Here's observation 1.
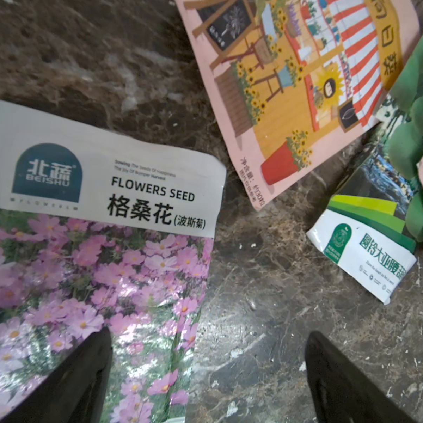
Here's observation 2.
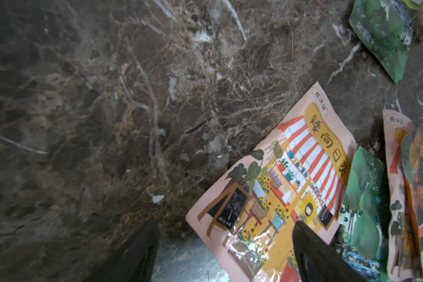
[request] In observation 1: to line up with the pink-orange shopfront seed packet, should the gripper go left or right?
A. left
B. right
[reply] B. right
